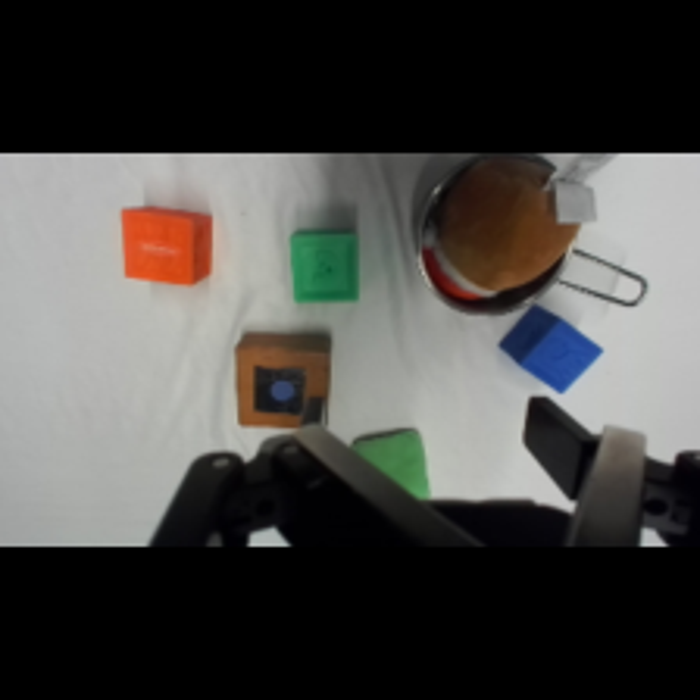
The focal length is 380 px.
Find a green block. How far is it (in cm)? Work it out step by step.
Location: (323, 264)
Endpoints: (325, 232), (325, 301)
Span in the image = 301 - 232 = 69 px
Real span: about 5.7 cm
Distance = focal length * real span / span in the image = 380 * 5.7 / 69 = 31.4 cm
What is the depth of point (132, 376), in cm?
40.4
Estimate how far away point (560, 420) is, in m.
0.126
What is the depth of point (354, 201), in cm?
34.9
